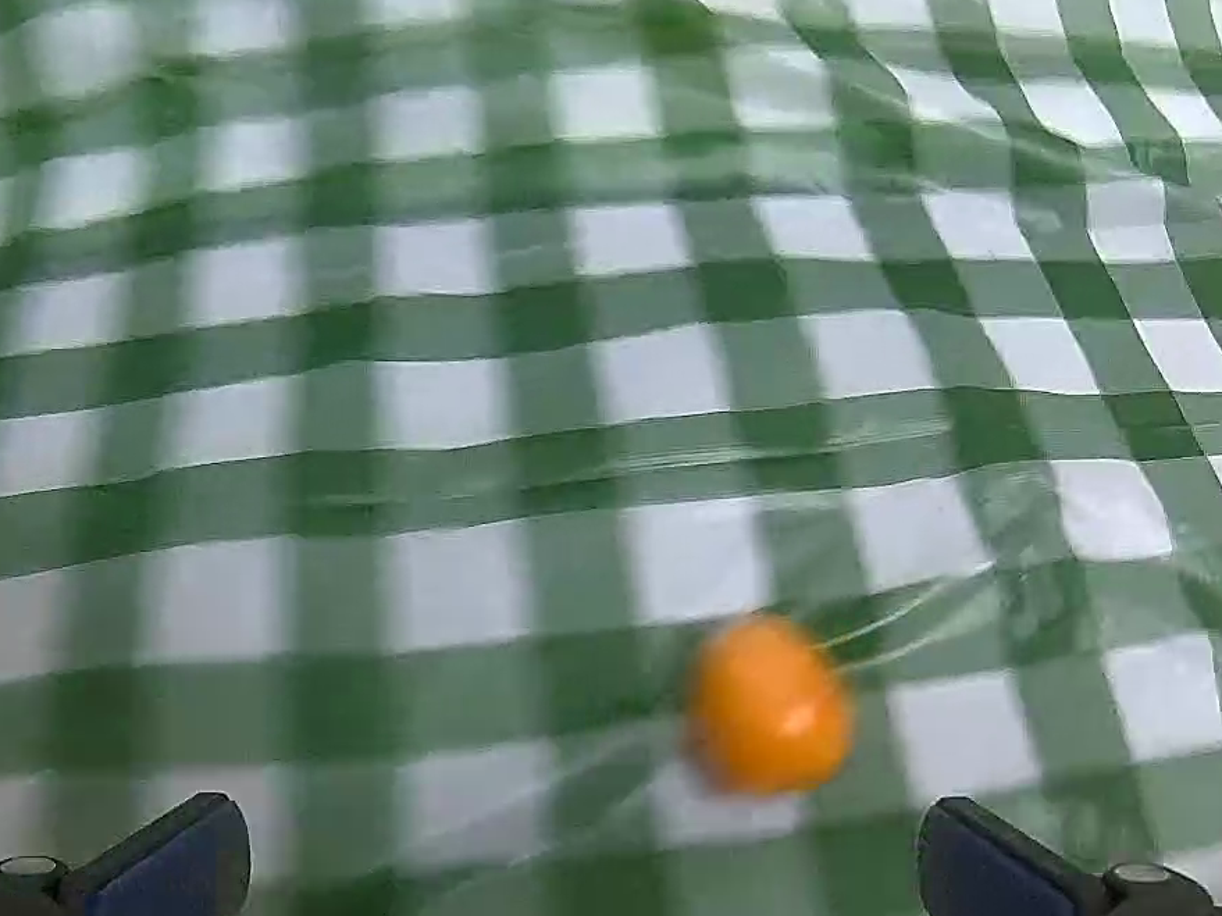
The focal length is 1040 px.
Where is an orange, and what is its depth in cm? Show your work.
Position in the image: (769, 709)
Edge pixels: (771, 617), (771, 792)
Span in pixels = 792 - 617 = 175 px
Real span ~ 3.9 cm
Distance = focal length * real span / span in pixels = 1040 * 3.9 / 175 = 23.2 cm
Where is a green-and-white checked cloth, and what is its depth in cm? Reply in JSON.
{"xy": [467, 170], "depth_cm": 32.4}
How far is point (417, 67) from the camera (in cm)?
32.8
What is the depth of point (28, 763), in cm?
21.7
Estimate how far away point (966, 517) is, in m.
0.26
